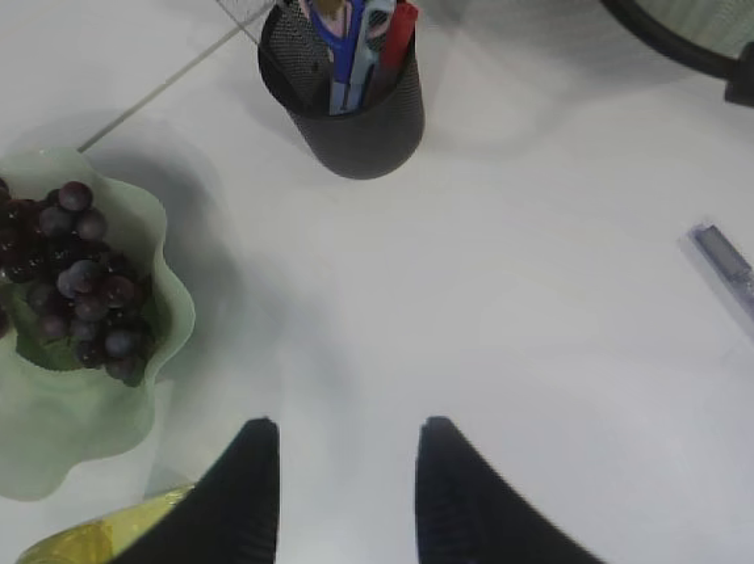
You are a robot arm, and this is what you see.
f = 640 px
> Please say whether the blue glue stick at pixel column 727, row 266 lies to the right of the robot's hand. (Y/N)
Y
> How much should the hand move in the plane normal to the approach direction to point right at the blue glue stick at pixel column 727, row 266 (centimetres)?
22.1 right / 4.7 down
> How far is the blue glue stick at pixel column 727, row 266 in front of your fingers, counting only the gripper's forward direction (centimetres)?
25.5
